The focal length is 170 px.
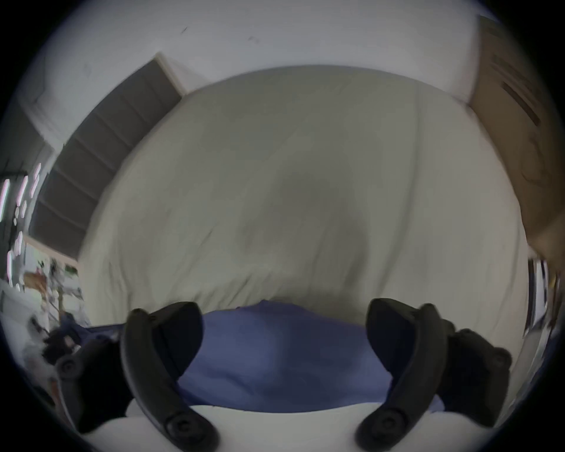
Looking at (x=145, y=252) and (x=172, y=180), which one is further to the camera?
(x=172, y=180)

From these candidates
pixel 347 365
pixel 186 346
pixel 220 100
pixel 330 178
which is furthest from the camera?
pixel 220 100

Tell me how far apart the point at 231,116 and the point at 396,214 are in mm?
407

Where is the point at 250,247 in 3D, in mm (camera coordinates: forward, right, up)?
(194, -38, -25)

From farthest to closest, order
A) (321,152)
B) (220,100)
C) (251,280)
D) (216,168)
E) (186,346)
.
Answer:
(220,100)
(216,168)
(321,152)
(251,280)
(186,346)

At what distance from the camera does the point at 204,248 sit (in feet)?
0.681

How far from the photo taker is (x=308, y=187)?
0.211 m

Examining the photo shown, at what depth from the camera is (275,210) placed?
20.7 cm

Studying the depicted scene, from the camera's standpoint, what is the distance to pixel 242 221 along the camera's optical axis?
0.694 feet

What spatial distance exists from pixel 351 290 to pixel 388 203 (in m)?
0.114

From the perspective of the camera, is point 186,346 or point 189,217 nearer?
point 186,346

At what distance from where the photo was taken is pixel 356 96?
28.5 centimetres

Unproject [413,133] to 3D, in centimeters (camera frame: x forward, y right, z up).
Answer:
(21.4, 24.3, 17.3)

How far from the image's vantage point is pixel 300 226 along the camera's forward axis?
0.192 m

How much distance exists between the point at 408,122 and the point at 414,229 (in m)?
0.241

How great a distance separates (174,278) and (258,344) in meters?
0.151

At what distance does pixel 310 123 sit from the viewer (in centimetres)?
26.5

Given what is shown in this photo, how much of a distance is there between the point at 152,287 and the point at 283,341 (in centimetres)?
21.8

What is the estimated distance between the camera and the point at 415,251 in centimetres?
14.9

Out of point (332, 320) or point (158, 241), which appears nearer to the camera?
point (332, 320)

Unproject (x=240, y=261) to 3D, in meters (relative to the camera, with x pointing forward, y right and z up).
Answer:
(0.190, -0.049, -0.041)

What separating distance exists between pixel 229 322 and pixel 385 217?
212 millimetres

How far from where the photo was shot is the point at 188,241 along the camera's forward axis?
0.219m
